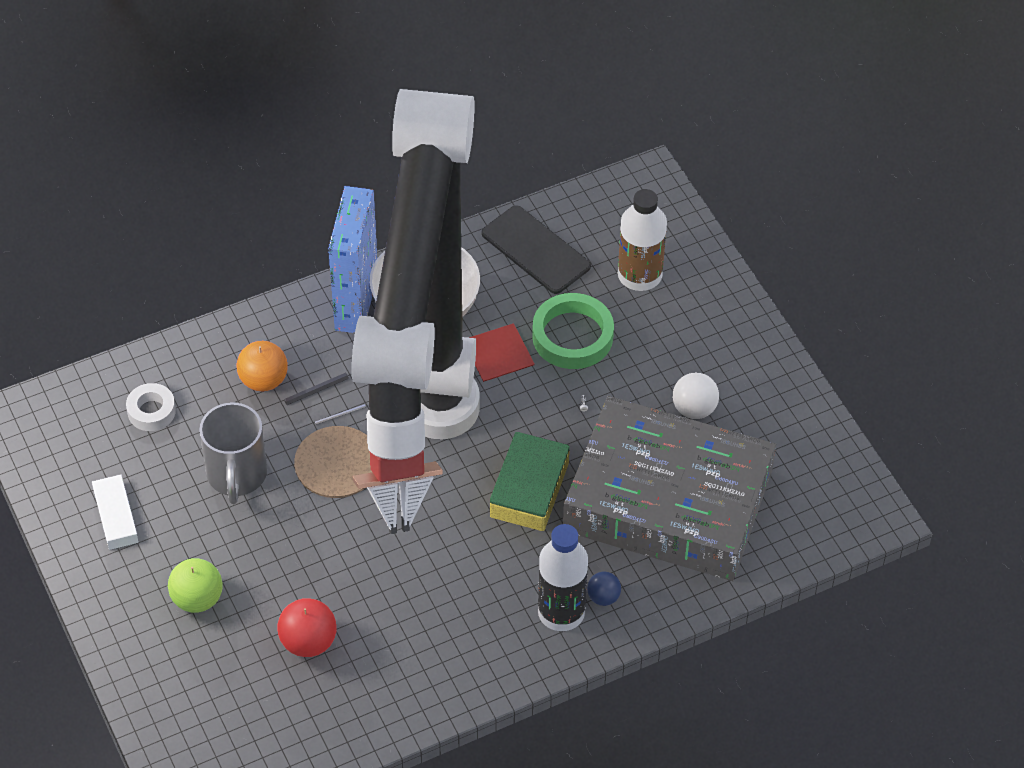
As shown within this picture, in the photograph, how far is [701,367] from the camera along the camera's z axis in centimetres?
325.9

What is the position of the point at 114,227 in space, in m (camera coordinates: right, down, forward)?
(-0.669, -0.263, 4.392)

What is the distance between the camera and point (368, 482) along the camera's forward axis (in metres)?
2.828

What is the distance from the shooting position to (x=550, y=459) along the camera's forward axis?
3130mm

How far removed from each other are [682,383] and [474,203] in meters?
1.312

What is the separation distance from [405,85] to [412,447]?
6.155 feet

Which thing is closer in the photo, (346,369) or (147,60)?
(346,369)

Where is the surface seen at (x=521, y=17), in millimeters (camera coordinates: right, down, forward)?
(17, -658, 4684)

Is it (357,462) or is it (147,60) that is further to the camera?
(147,60)

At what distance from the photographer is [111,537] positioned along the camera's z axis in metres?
3.080

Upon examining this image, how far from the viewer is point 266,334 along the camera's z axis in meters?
3.284

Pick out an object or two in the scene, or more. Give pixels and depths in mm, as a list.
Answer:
- box (115, 512): 3101 mm

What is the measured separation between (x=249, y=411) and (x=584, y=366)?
17.01 inches

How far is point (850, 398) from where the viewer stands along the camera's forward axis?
13.767 ft

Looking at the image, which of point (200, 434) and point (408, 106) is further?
point (200, 434)

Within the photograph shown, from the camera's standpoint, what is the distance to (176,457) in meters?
3.173

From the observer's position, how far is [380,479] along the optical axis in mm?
2824

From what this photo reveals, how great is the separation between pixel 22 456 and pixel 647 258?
81.0 centimetres
